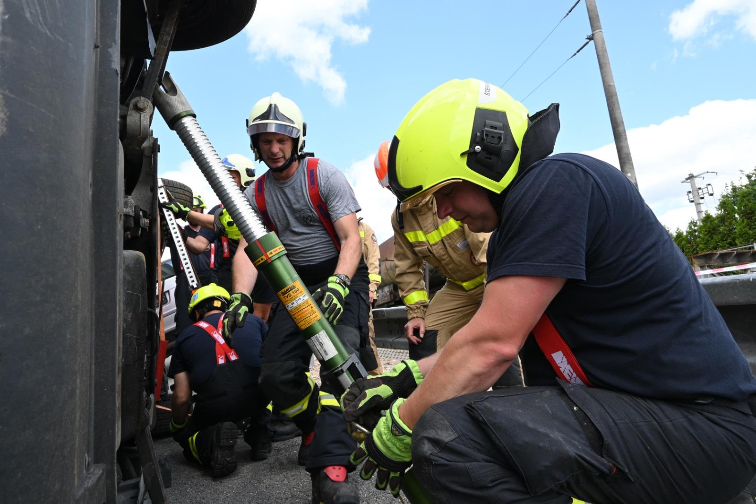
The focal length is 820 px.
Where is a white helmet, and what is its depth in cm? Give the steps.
Location: (277, 123)
Edges: (252, 108), (304, 140)
Span in pixels = √((304 - 252)² + (140 - 108)²) = 61 px
Real span ≈ 20.7 cm
Distance = focal length · real span / span in pixels = 820 · 20.7 / 61 = 278.3 cm
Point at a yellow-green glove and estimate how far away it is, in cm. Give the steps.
Location: (386, 451)
Edges: (378, 489), (397, 399)
Span in pixels = √((397 - 378)² + (489 - 399)²) = 92 px
Real span ≈ 19.6 cm
Distance = focal length · real span / span in pixels = 820 · 19.6 / 92 = 174.7 cm
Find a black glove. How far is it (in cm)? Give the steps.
Location: (380, 393)
Edges: (344, 415), (419, 368)
Span in pixels = √((419 - 344)² + (415 - 368)²) = 89 px
Real span ≈ 21.0 cm
Distance = focal length · real span / span in pixels = 820 · 21.0 / 89 = 193.5 cm
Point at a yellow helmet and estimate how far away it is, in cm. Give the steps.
Location: (457, 141)
Edges: (389, 176), (525, 108)
Span in pixels = √((525 - 389)² + (176 - 108)²) = 152 px
Real span ≈ 33.4 cm
Distance = focal length · real span / span in pixels = 820 · 33.4 / 152 = 180.2 cm
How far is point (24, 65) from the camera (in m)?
1.19
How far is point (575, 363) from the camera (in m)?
1.71
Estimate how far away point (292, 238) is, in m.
2.77
